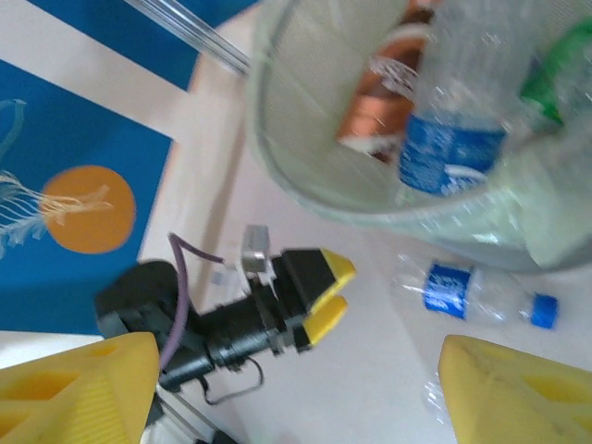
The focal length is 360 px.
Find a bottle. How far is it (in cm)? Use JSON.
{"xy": [479, 53], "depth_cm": 23.2}
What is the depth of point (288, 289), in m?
0.32
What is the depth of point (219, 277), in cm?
71.4
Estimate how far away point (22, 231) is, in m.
0.59
